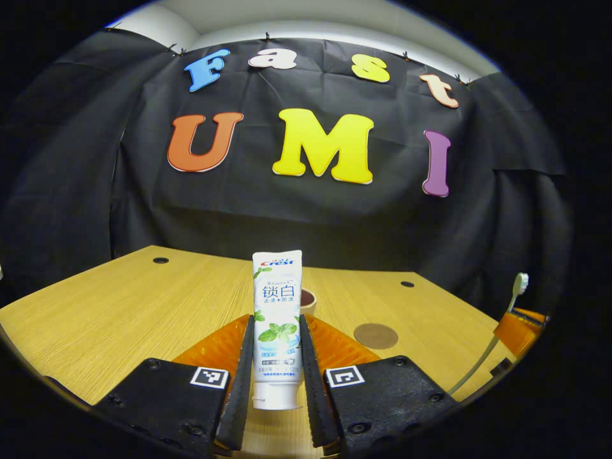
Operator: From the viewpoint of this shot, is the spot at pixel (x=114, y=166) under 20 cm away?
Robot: Nope.
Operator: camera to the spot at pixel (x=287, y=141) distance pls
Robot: Close to 61.7 cm.
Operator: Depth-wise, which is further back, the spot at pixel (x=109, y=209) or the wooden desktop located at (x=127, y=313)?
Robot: It would be the spot at pixel (x=109, y=209).
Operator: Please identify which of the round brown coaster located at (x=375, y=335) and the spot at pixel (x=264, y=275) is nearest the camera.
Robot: The spot at pixel (x=264, y=275), I think.
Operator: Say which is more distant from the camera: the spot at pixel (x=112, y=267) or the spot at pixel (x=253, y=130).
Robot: Looks like the spot at pixel (x=253, y=130).
